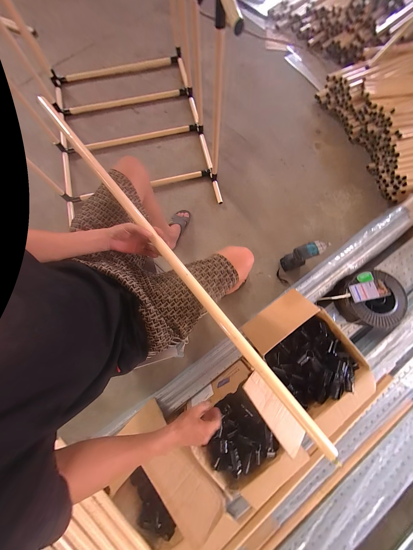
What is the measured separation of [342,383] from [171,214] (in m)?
1.114

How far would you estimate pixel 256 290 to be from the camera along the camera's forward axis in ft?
3.242

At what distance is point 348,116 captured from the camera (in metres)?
1.151

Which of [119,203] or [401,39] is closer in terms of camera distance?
[119,203]

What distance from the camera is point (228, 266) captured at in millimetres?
472

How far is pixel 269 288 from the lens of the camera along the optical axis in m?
0.975

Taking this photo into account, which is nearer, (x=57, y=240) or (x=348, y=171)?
(x=57, y=240)

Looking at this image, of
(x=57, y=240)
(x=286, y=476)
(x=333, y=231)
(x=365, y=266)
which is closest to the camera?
(x=57, y=240)

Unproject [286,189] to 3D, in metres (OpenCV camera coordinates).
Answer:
(0.504, -0.538, 1.157)

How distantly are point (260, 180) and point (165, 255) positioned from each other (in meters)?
0.970

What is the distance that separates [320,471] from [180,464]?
577 millimetres

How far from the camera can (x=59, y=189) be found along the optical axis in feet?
3.086

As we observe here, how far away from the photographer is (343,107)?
113.6cm

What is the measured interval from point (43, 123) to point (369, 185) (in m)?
1.848

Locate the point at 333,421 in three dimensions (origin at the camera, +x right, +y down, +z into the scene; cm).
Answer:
(47.3, 54.6, 68.5)

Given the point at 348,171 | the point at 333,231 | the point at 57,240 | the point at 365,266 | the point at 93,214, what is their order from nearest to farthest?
the point at 57,240 < the point at 93,214 < the point at 365,266 < the point at 333,231 < the point at 348,171

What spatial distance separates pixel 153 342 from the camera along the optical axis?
0.453 m

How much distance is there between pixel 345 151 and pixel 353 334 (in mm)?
1117

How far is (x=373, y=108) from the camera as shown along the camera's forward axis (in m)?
1.040

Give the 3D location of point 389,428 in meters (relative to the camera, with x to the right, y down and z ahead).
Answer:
(0.768, 0.646, 0.771)

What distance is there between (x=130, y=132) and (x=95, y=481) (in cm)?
149.8

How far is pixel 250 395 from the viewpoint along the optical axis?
2.009ft

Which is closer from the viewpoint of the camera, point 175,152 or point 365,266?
point 365,266
